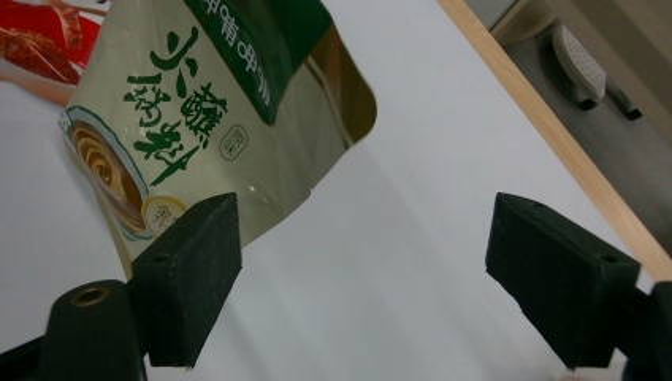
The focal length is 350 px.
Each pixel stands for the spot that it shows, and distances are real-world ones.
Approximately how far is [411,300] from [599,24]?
1334 millimetres

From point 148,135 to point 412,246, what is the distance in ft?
0.619

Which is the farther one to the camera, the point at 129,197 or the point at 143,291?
the point at 129,197

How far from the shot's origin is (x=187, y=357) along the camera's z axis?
0.068m

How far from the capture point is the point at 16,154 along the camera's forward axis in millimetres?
190

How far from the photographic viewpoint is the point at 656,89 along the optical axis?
1.060m

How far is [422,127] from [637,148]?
1.883 meters

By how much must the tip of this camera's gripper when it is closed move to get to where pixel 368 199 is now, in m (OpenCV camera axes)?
(0.016, 0.000, 0.148)

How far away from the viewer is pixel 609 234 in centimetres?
34.4

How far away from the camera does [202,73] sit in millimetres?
130

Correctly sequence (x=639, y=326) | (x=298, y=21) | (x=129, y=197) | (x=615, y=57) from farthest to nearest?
(x=615, y=57) → (x=129, y=197) → (x=298, y=21) → (x=639, y=326)

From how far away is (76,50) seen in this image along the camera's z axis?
0.207m

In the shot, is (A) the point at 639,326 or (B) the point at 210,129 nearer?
(A) the point at 639,326

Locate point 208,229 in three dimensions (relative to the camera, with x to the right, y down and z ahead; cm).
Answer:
(-2.8, 0.9, 7.7)

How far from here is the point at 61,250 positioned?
180mm

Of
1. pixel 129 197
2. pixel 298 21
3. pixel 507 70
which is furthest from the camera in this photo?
pixel 507 70

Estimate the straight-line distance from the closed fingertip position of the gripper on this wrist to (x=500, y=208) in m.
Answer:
0.041

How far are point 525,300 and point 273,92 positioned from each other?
3.91 inches

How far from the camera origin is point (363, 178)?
0.876 ft

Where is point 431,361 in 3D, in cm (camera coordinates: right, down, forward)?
(6.4, 11.3, 22.6)

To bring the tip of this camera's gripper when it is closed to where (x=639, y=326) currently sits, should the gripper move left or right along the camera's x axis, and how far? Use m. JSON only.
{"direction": "right", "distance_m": 0.046}

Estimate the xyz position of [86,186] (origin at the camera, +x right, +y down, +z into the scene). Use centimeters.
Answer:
(-14.3, -0.2, 19.6)

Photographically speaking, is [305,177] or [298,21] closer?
[298,21]

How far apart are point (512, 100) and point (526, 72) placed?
142.4cm

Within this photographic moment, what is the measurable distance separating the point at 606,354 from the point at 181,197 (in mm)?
144

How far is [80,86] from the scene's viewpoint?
154mm

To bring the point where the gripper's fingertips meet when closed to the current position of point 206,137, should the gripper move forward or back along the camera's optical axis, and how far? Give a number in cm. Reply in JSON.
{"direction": "forward", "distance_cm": 2.6}
